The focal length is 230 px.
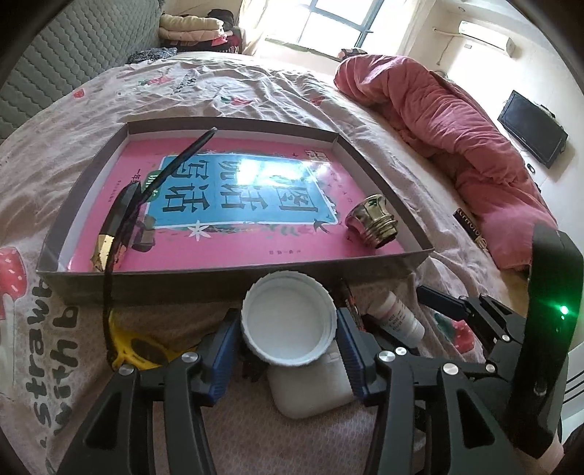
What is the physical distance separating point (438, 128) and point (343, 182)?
0.476 meters

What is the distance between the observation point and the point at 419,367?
0.068 m

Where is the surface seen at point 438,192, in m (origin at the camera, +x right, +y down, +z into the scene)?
(0.341, -0.147, 0.417)

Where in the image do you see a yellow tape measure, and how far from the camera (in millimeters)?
(135,347), 90 millimeters

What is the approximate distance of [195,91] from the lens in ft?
1.137

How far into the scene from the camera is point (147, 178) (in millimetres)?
175

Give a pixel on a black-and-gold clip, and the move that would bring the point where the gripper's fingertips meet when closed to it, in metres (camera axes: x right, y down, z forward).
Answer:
(117, 227), offset (-0.111, -0.053, -0.018)

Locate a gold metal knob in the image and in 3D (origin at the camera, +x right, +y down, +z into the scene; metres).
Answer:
(372, 227), at (0.066, -0.023, 0.170)

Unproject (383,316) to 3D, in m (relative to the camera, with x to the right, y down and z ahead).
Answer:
(0.067, 0.043, 0.146)

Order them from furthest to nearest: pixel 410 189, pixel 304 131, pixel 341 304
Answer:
pixel 410 189 > pixel 304 131 > pixel 341 304

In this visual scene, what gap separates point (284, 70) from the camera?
2.240ft

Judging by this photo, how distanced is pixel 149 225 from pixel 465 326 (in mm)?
306

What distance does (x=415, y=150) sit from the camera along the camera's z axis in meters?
0.590

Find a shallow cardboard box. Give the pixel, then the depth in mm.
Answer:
(234, 283), 119 mm

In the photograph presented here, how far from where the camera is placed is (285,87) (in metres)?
0.521

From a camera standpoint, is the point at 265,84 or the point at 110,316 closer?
the point at 110,316

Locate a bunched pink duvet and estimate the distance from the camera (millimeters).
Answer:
(456, 132), 380 millimeters

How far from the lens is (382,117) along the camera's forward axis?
2.400 ft

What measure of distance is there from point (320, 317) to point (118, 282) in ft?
0.354

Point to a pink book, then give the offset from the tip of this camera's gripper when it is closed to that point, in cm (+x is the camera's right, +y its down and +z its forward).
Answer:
(241, 205), offset (-4.0, -7.7, 5.1)

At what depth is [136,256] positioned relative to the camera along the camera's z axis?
0.127m

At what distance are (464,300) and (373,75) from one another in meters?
0.862

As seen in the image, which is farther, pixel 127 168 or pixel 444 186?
pixel 444 186
